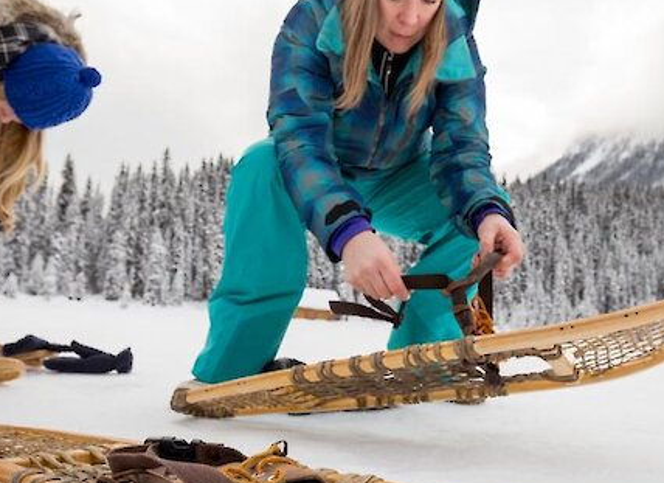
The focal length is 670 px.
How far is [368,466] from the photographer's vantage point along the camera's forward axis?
1909 millimetres

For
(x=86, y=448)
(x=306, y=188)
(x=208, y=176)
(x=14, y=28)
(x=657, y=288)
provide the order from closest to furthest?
(x=86, y=448), (x=306, y=188), (x=14, y=28), (x=657, y=288), (x=208, y=176)

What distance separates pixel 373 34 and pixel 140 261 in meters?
23.6

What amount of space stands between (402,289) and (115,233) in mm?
24672

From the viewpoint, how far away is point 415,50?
286 centimetres

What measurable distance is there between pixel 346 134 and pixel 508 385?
4.54 feet

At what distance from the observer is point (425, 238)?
3453 millimetres

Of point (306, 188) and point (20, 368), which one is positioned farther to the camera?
point (20, 368)

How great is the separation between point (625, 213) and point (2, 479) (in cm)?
2599

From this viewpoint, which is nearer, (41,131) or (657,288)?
(41,131)

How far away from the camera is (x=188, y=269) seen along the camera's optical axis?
24278 millimetres

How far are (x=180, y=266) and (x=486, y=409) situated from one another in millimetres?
21880

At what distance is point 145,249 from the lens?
82.1 ft

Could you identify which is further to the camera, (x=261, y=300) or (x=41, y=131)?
(x=41, y=131)

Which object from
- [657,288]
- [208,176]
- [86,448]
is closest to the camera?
[86,448]

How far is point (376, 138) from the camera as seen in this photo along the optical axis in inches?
119

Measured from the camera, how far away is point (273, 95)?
2.83 metres

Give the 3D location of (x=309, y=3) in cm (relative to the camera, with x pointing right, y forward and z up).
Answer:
(-9, 292, 102)

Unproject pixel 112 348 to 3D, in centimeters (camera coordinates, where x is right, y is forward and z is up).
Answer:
(-162, 509, -79)

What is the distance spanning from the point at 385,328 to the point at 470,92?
25.4 feet

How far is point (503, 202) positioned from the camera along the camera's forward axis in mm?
2677

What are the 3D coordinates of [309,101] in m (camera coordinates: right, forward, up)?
(-0.09, 2.79, 0.58)

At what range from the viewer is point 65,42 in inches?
133
